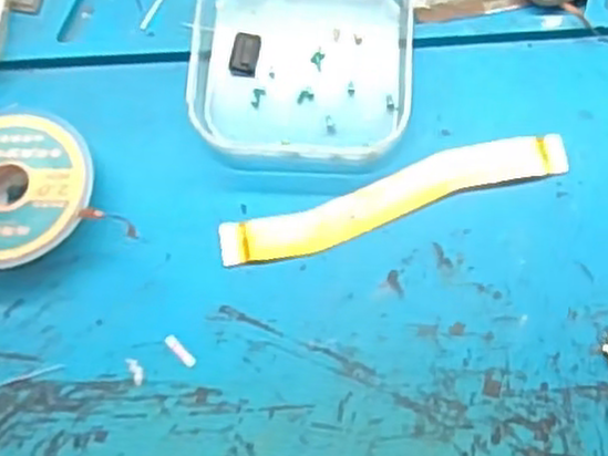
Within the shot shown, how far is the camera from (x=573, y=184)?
0.229 meters

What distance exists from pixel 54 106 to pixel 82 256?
0.163 feet

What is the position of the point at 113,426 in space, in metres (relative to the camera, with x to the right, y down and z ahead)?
(-0.049, 0.051, 0.220)

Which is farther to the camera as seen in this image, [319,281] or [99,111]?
[99,111]

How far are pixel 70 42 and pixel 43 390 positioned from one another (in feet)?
0.343

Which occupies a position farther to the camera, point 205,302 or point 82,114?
point 82,114

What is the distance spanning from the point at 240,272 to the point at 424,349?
2.17 inches

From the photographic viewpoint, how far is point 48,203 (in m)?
0.228

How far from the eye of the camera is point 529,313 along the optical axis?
220 mm

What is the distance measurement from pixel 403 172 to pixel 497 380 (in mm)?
65

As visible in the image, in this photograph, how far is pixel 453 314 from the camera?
0.728 feet

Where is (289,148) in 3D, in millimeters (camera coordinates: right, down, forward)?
(-4, -23, 240)

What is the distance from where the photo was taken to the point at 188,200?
0.238 m

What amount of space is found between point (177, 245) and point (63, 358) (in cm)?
4.2

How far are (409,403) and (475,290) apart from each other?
36 millimetres

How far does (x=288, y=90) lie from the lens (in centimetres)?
24.5

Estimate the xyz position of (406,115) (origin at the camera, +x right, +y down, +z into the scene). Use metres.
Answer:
(0.031, -0.033, 0.239)

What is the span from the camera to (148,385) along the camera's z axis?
0.727ft

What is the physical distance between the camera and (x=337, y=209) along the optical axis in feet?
0.767

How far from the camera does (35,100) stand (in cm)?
25.1

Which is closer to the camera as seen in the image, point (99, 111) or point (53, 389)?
point (53, 389)
